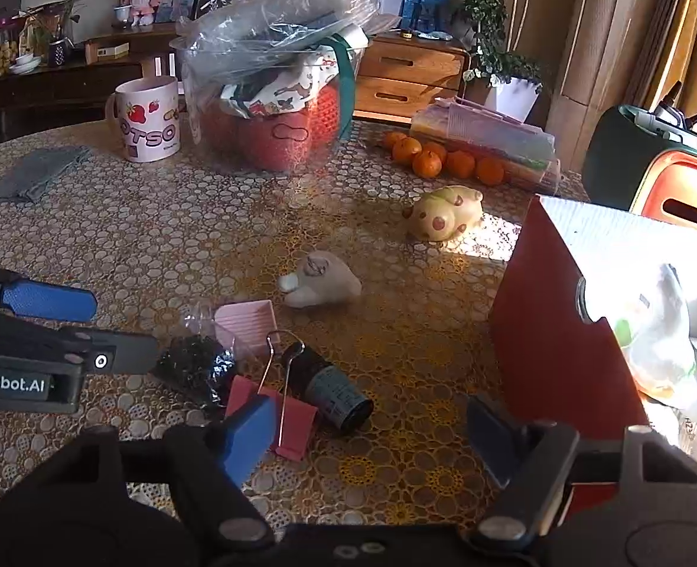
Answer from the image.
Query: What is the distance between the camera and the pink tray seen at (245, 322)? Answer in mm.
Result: 296 mm
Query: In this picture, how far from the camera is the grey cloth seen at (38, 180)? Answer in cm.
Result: 43.3 cm
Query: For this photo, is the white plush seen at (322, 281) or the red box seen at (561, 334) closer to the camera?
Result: the red box
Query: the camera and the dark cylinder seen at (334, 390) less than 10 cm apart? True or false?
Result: false
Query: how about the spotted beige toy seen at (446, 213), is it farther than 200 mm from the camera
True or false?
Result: true
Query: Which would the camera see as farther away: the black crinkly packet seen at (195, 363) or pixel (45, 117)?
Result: pixel (45, 117)
